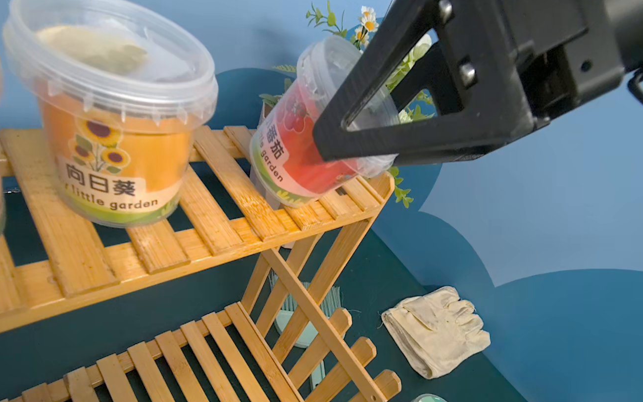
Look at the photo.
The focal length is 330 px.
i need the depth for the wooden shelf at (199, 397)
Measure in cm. About 33.0 centimetres.
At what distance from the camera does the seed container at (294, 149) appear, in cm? About 17.5 centimetres.
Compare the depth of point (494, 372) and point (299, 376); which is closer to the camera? Point (299, 376).
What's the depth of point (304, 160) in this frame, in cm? About 17.6 centimetres.
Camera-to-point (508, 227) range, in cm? About 61.1 centimetres.
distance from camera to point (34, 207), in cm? About 13.8 centimetres.
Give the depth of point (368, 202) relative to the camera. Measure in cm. About 25.1 centimetres.
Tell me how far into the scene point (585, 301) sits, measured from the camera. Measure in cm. About 54.6 centimetres.
